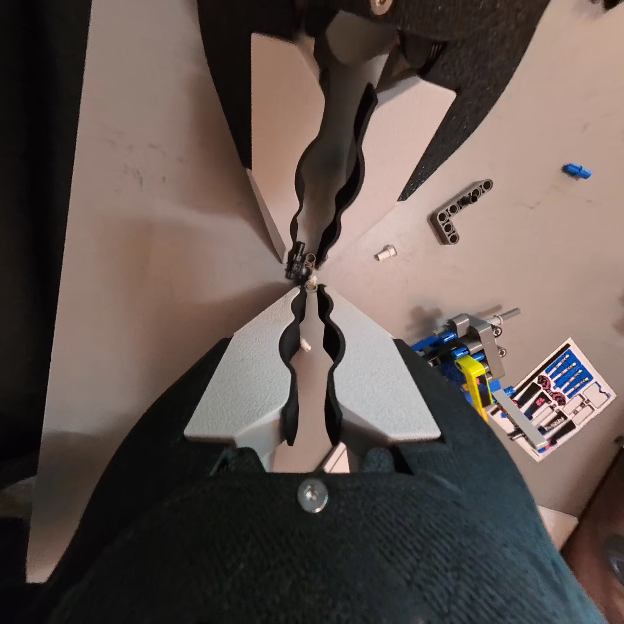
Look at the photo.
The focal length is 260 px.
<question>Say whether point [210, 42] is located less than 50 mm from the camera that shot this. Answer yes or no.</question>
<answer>No</answer>
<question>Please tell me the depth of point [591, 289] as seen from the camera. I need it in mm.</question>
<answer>193</answer>
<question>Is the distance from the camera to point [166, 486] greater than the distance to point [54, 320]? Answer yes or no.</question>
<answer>No</answer>
